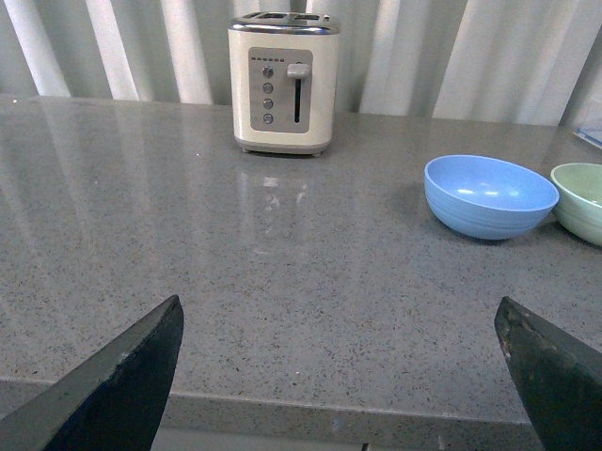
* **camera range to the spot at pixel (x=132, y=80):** 79.7 centimetres.
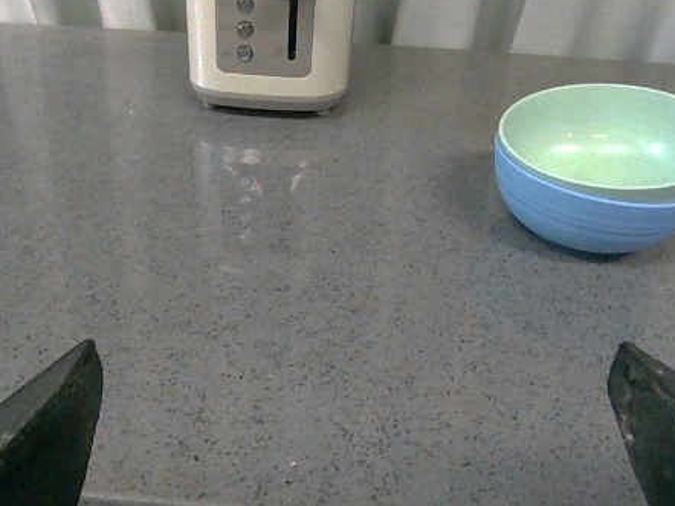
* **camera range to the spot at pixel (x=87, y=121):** 54.2 centimetres.
